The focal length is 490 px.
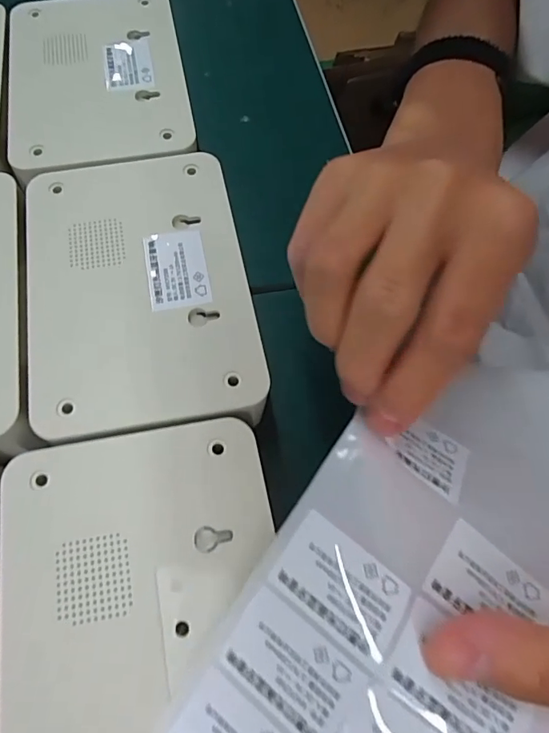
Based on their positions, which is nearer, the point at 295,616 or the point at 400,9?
the point at 295,616

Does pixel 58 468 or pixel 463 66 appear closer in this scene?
pixel 58 468

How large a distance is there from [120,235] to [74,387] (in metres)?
0.08

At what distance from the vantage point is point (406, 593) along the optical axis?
18.5cm

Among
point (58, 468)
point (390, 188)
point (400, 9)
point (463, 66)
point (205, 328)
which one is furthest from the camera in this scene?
point (400, 9)

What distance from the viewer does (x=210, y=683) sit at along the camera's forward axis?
0.18 metres

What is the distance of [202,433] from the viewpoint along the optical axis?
0.679ft

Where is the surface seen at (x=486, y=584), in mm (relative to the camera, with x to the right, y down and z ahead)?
(69, 72, 193)

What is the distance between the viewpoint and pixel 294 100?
14.92 inches

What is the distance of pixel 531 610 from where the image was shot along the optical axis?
19.5 centimetres

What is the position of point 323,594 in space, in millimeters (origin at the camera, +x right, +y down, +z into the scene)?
(14, 74, 182)

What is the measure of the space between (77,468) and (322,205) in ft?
0.47

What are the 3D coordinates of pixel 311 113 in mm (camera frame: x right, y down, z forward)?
(29, -212, 390)

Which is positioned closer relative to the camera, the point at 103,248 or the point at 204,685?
the point at 204,685

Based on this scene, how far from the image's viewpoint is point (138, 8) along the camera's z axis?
0.906 feet

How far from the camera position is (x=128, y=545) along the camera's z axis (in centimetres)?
19.1

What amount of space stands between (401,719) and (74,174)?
258 millimetres

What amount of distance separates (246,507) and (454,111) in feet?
0.66

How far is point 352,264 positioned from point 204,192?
4.51 inches

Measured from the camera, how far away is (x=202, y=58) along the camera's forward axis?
33.5 centimetres

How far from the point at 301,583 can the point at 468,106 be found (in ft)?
0.73

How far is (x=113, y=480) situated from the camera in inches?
7.74

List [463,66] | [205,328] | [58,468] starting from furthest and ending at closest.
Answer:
[463,66]
[205,328]
[58,468]
